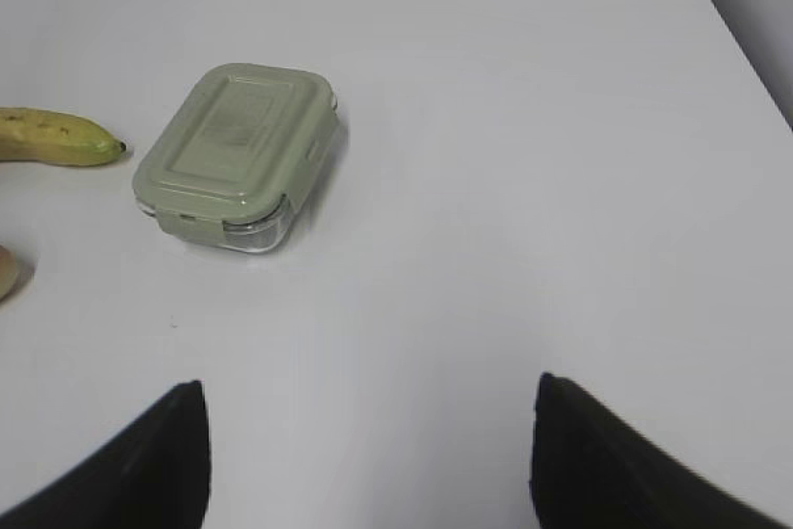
Gripper pointing at the lunch box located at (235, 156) with under 5 cm of offset from its axis? (Y/N) N
Depth to the lunch box, please. In cm, please. 40.5
